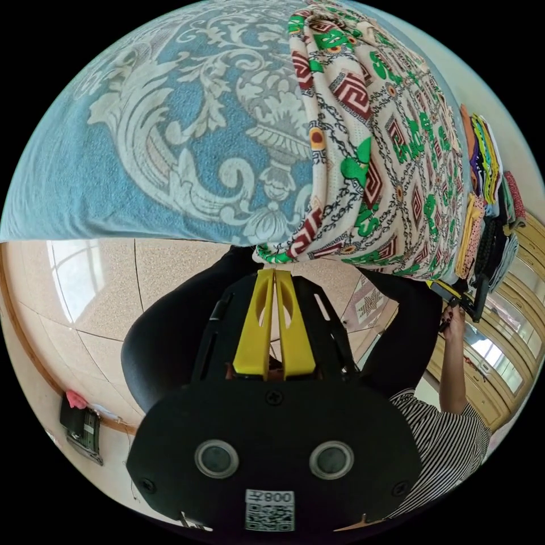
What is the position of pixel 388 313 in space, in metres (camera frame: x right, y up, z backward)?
(1.344, -0.427, -1.550)

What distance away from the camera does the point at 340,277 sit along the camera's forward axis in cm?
102.7

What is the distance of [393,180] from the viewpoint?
12.3cm

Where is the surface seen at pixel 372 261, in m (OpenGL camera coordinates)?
(0.135, 0.020, -0.194)

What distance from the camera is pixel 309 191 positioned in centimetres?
10.3

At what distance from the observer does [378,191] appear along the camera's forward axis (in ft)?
0.392

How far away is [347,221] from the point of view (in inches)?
4.66

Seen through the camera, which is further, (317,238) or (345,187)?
(317,238)

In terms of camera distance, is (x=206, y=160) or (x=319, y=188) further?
(x=319, y=188)

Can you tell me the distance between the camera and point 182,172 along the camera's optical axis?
0.072 m

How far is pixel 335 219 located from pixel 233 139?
0.301 ft

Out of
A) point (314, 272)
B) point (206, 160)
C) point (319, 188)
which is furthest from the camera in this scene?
point (314, 272)

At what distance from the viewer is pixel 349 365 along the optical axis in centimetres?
6.2

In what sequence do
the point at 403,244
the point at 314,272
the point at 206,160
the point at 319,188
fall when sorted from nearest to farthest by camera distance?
1. the point at 206,160
2. the point at 319,188
3. the point at 403,244
4. the point at 314,272

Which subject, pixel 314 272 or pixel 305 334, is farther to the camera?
pixel 314 272

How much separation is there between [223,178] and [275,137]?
44mm

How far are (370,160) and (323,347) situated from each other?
0.158 metres

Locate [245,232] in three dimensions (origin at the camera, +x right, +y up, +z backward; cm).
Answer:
(-2.2, 3.4, -12.0)

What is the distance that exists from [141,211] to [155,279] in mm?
762

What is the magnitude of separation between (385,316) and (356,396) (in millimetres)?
2039

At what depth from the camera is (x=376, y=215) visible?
0.420 ft

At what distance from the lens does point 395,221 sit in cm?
14.1

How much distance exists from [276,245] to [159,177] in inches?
4.16
